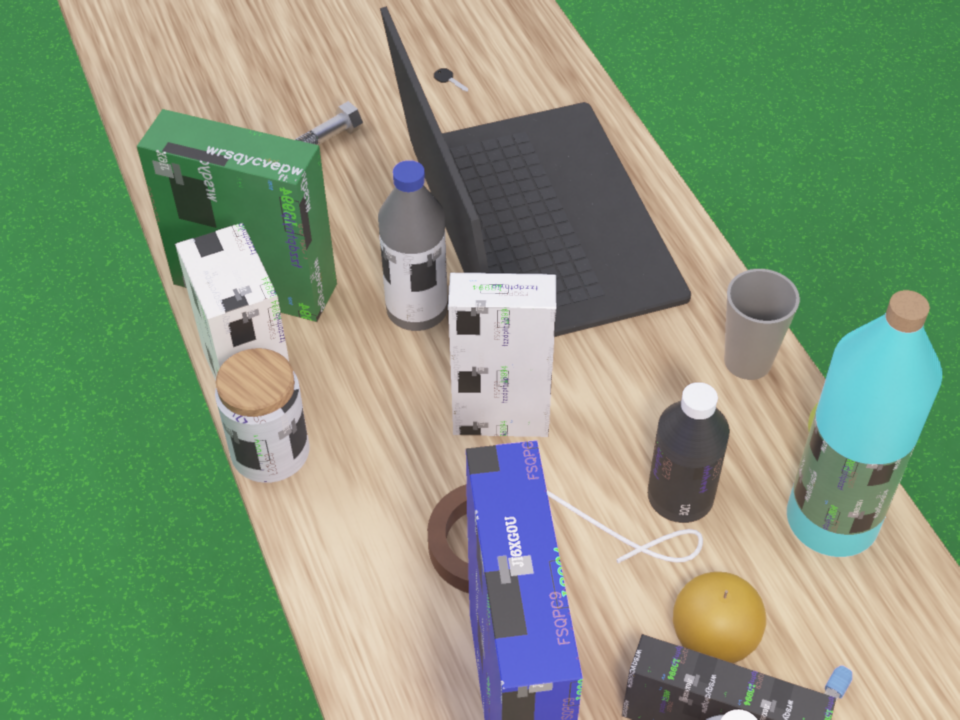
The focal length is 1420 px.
> Does the jar measure wider than 0.2 ft across? True or false?
true
> Checking: how far is the jar from my camera right now in feet? Round it. Number only.
4
